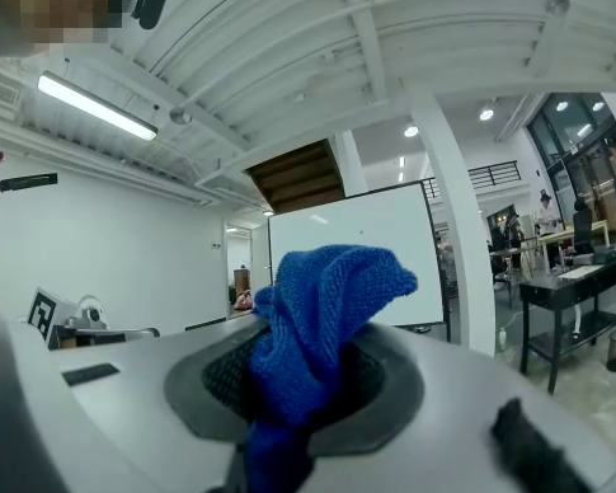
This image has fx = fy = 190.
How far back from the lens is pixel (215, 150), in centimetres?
~220.6 centimetres.

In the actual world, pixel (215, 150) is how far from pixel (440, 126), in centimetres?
~260.4 centimetres.

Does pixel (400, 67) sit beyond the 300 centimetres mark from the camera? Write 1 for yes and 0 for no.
0

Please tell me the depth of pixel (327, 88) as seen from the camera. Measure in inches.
~58.0 inches.

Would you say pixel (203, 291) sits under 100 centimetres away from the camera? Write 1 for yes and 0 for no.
0

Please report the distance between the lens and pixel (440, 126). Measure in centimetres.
~124.6 centimetres.

